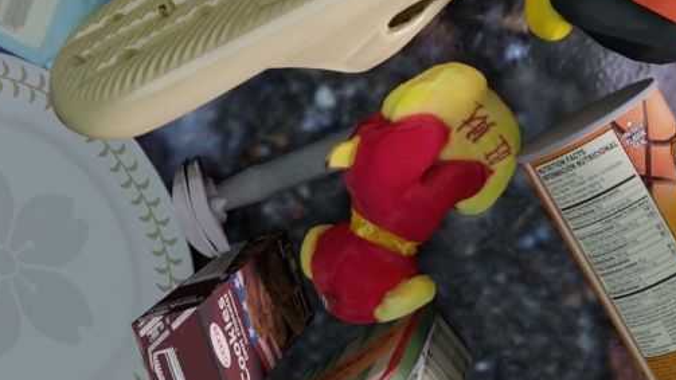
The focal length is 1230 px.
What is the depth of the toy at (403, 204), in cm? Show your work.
Edges: (482, 74), (327, 311)
True size ≈ 13.6 cm
Size in pixels = √((482 − 327)² + (311 − 74)²) = 283 px
Distance = focal length × true size ÷ size in pixels = 1230 × 13.6 ÷ 283 = 59.1 cm
